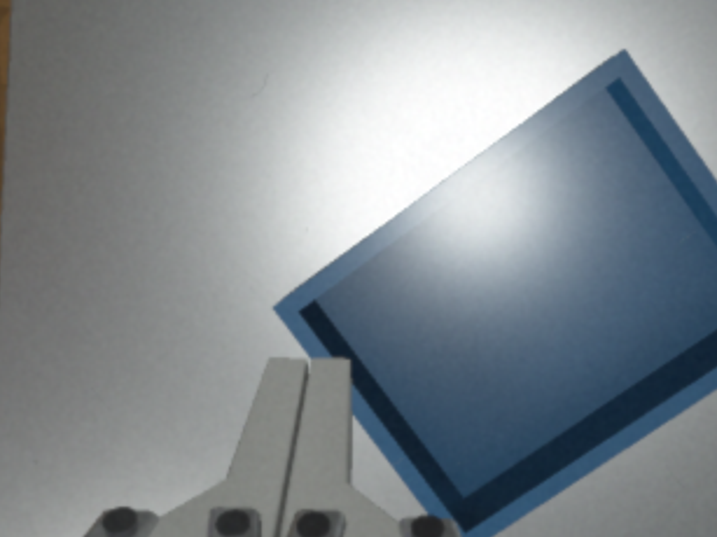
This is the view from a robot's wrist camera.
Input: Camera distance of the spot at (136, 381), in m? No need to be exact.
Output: It's about 0.38 m away.
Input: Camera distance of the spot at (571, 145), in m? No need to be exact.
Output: It's about 0.34 m away.
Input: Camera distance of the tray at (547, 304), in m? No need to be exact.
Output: It's about 0.35 m away.
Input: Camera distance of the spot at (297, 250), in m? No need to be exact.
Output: It's about 0.36 m away.
